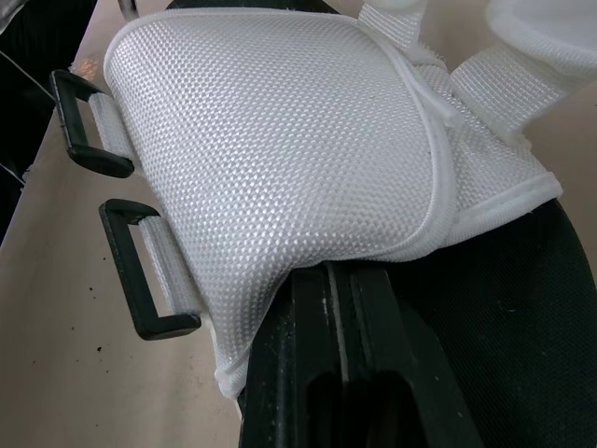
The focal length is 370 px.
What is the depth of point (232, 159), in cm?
8.2
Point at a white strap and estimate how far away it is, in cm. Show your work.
Location: (506, 88)
Opposite edges: (479, 53), (543, 112)
Size in the image = √((543 − 479)² + (112 − 53)²) = 87 px
Real size ≈ 2.5 cm
Depth = focal length × real size / size in the image = 370 × 2.5 / 87 = 10.6 cm
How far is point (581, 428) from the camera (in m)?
0.079
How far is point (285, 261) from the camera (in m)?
0.072
